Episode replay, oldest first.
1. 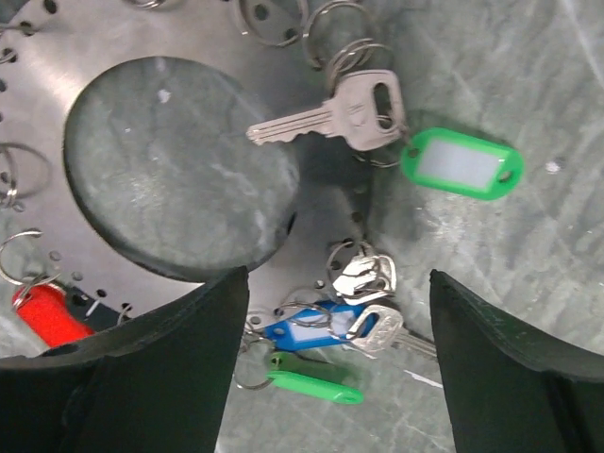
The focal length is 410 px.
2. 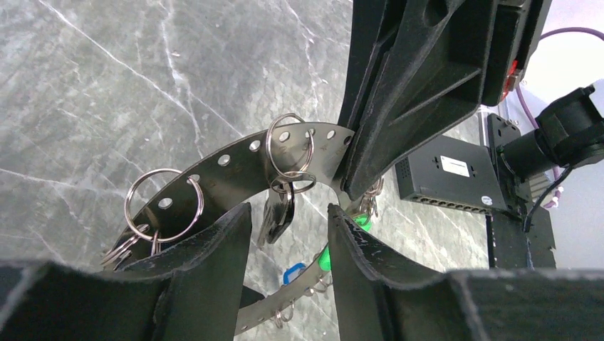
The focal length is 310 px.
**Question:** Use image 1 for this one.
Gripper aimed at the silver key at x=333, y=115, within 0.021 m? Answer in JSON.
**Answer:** {"result": false}

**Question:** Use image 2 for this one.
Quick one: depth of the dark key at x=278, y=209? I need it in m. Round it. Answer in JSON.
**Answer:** {"result_m": 0.13}

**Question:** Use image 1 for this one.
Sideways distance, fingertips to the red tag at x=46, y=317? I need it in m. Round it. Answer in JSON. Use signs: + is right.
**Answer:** {"right_m": -0.13}

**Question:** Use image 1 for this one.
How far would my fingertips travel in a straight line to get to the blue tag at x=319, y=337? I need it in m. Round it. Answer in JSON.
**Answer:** {"result_m": 0.05}

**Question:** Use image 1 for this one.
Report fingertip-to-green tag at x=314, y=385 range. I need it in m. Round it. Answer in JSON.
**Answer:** {"result_m": 0.07}

